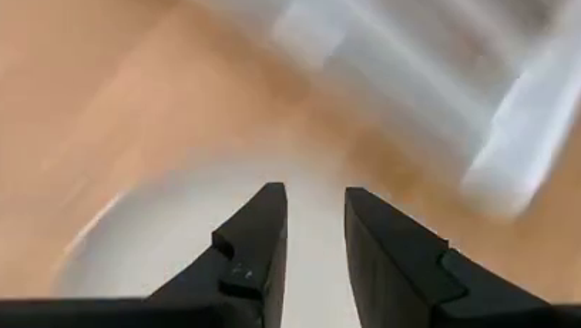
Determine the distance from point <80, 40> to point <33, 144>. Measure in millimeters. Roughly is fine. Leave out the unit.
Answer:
64
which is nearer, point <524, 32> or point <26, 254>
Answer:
point <26, 254>
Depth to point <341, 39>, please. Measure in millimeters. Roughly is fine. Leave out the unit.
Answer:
300
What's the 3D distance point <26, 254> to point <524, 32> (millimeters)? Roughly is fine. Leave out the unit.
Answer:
353
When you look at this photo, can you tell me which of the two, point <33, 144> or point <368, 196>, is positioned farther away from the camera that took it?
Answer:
point <33, 144>
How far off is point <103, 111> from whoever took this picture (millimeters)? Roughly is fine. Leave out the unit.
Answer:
258
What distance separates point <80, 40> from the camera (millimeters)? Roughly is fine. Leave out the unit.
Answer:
258
